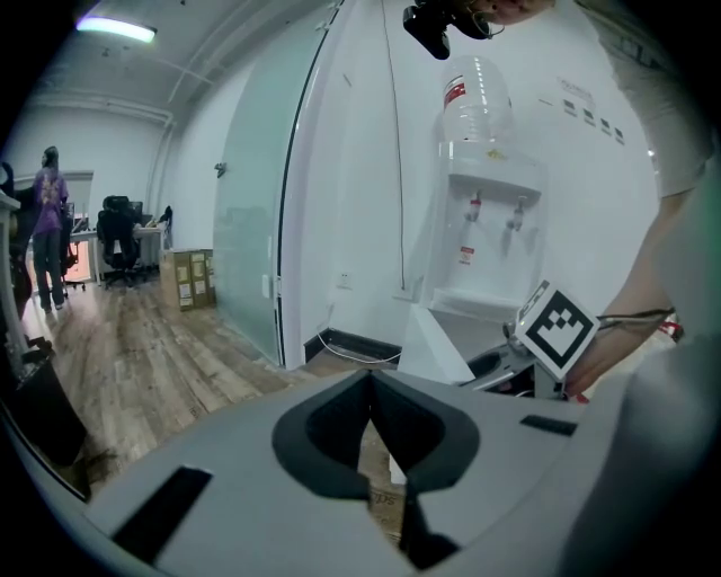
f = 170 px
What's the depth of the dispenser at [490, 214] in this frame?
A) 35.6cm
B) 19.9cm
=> A)
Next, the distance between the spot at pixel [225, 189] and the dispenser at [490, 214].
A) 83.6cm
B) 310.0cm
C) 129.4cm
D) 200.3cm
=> C)
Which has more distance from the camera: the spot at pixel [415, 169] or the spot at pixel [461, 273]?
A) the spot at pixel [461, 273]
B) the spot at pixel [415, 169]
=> B)
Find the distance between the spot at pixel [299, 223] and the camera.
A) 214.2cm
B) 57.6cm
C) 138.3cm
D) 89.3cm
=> B)
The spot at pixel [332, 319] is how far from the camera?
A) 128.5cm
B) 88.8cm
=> B)
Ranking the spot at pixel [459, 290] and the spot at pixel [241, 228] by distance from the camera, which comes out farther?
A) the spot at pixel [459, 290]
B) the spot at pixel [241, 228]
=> B)
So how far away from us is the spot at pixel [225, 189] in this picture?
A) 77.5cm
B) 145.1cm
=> A)
